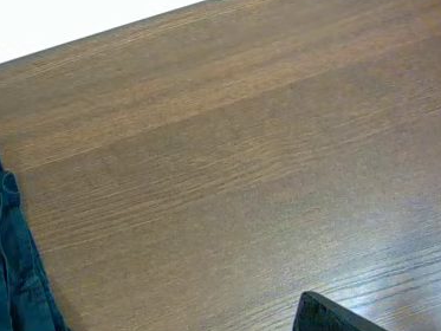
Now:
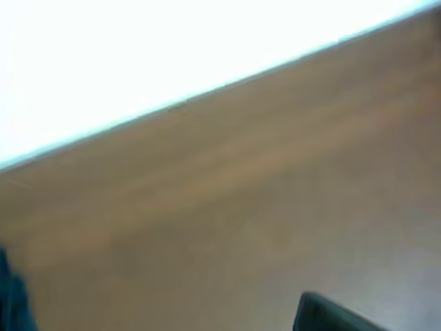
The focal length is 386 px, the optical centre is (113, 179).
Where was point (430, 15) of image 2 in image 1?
out of view
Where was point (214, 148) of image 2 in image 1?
[222, 58]
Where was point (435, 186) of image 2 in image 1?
out of view
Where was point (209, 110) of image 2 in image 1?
[221, 17]
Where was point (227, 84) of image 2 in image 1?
out of view
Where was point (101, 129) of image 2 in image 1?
[103, 29]
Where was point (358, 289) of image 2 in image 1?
[350, 209]
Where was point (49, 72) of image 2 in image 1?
out of view
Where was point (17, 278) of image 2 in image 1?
[9, 178]
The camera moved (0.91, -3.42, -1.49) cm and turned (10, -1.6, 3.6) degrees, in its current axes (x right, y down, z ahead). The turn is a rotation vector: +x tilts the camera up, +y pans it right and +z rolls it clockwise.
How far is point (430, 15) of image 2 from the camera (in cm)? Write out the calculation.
Same point in image 1: out of view, so can't triangulate
Estimated depth ≈ 59.0 cm
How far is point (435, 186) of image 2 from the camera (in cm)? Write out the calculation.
Same point in image 1: out of view, so can't triangulate
Estimated depth ≈ 48.4 cm
